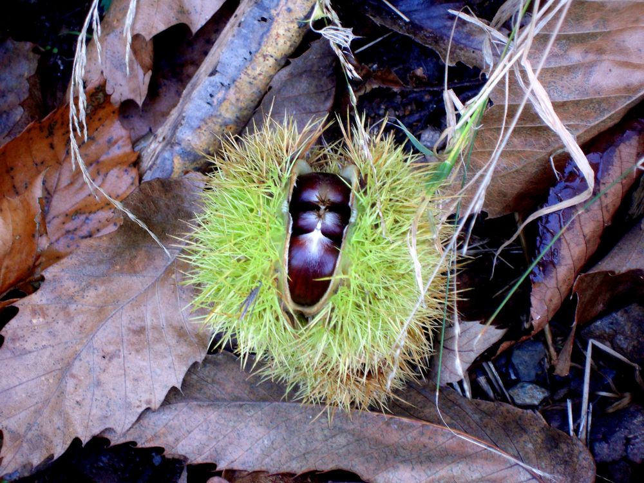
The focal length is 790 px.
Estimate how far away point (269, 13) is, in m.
0.21
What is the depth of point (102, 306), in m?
0.22
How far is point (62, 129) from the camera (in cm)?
22.9
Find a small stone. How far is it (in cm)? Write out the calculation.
Position in the image: (528, 394)
Endpoints: (509, 393), (549, 395)
Span in pixels = sqrt((549 - 509)^2 + (395 - 393)^2) = 40 px
Physical span: about 1.1 cm
Distance from the camera = focal length * physical span / span in pixels = 790 * 1.1 / 40 = 21.7 cm
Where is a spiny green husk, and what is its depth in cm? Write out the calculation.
Position in the image: (369, 266)
Endpoints: (243, 137), (394, 388)
Span in pixels = sqrt((394 - 243)^2 + (388 - 137)^2) = 293 px
Physical span: about 7.0 cm
Distance from the camera = focal length * physical span / span in pixels = 790 * 7.0 / 293 = 18.9 cm
